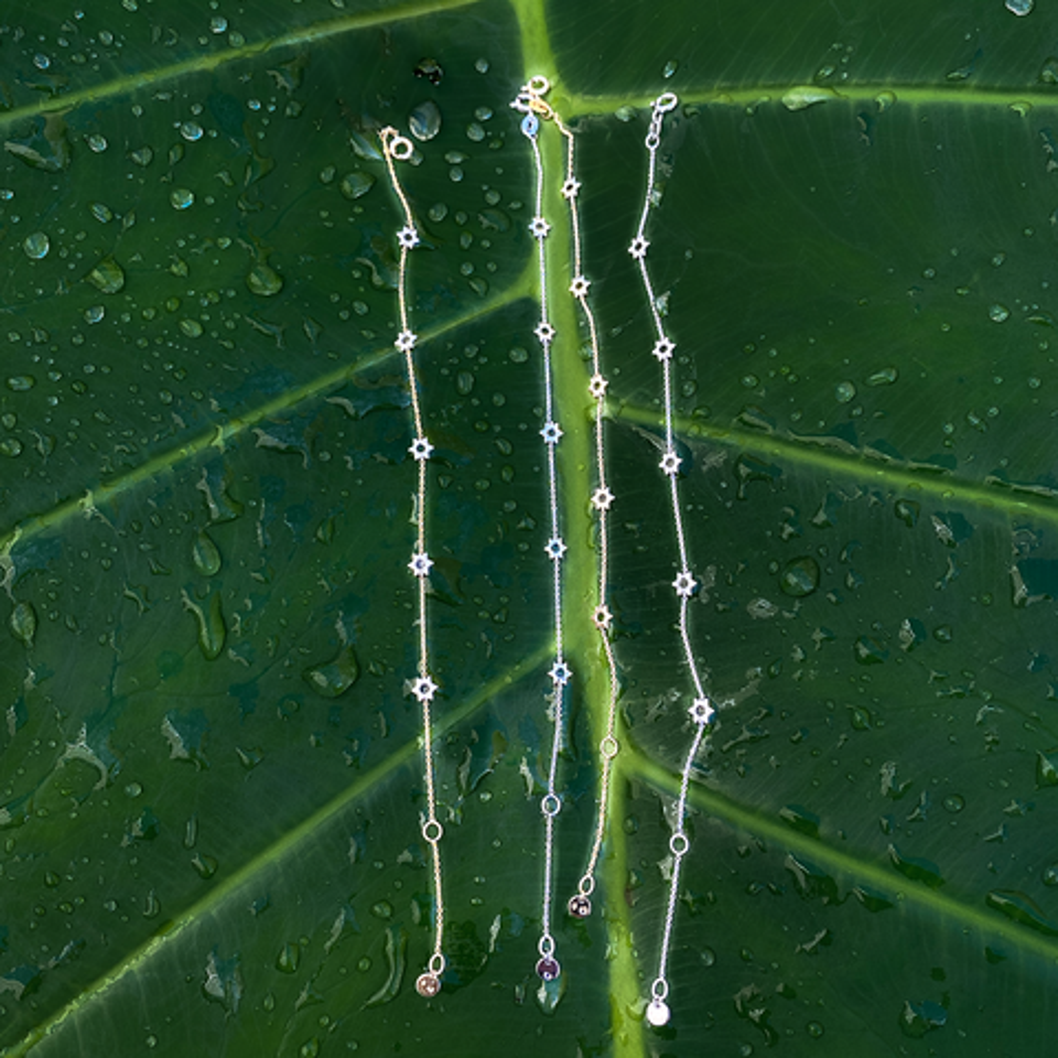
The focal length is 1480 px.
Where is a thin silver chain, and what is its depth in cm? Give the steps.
Pixel: (682, 576)
Edges: (655, 100), (668, 1012)
Apparent size = √((668 - 655)² + (1012 - 100)²) = 912 px
Real size ≈ 17.5 cm
Depth = focal length · real size / apparent size = 1480 · 17.5 / 912 = 28.4 cm
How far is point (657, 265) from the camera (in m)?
0.289
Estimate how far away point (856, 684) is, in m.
0.281
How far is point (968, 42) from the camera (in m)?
0.276
